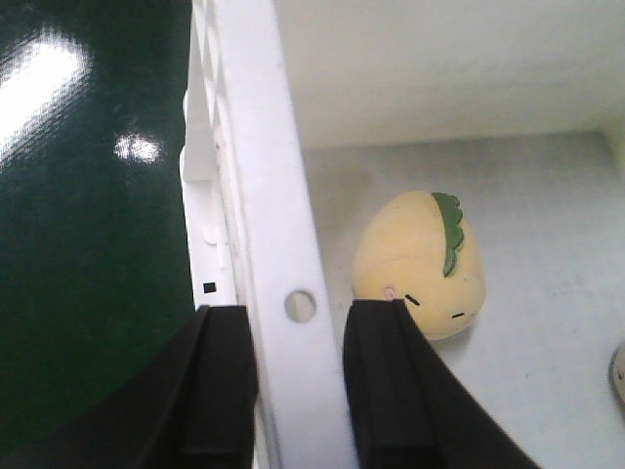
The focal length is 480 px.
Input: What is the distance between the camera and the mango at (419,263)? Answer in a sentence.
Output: The camera sees the mango at (419,263) at a depth of 261 mm.
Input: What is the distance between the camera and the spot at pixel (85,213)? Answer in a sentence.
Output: The camera sees the spot at pixel (85,213) at a depth of 338 mm.
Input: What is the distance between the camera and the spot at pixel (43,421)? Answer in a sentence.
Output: The camera sees the spot at pixel (43,421) at a depth of 290 mm.
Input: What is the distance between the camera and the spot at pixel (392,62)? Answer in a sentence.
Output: The camera sees the spot at pixel (392,62) at a depth of 260 mm.
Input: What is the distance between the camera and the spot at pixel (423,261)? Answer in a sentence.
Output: The camera sees the spot at pixel (423,261) at a depth of 261 mm.
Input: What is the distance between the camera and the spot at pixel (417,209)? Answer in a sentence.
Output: The camera sees the spot at pixel (417,209) at a depth of 282 mm.
